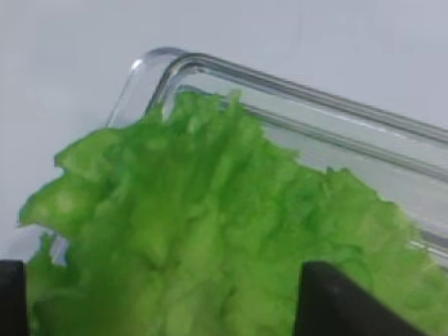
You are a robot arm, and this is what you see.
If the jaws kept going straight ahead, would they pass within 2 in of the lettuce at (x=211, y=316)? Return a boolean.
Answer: true
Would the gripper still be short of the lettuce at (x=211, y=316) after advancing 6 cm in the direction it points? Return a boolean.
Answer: false
